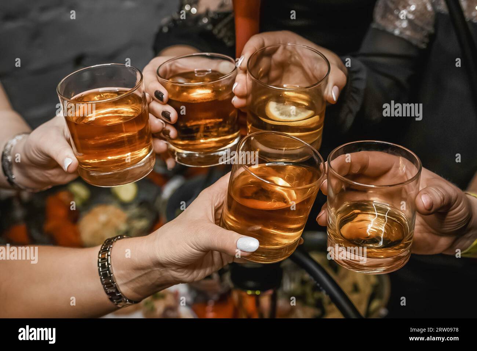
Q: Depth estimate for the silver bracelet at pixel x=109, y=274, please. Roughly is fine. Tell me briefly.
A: About 64 centimeters.
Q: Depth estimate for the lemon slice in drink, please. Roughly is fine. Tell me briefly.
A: About 58 centimeters.
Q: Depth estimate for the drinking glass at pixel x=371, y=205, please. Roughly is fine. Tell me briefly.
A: About 54 centimeters.
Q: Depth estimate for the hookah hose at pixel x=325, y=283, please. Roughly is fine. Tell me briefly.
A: About 59 centimeters.
